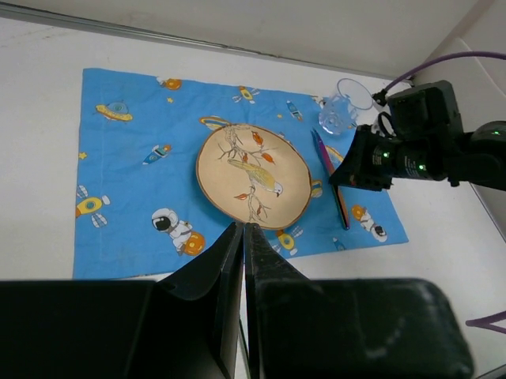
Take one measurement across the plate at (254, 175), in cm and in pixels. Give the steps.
True span ≈ 19.3 cm
Edge pixels: (200, 149), (307, 202)
Span in the image = sqrt((307 - 200)^2 + (202 - 149)^2) = 119 px
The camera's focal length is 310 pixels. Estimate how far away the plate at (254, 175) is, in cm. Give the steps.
Distance from the camera = focal length * true span / span in the image = 310 * 19.3 / 119 = 50.3 cm
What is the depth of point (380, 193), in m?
0.620
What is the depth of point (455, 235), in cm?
64.4
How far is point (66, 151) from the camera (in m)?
0.429
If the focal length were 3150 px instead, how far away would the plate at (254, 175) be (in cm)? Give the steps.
Distance from the camera = focal length * true span / span in the image = 3150 * 19.3 / 119 = 510.9 cm
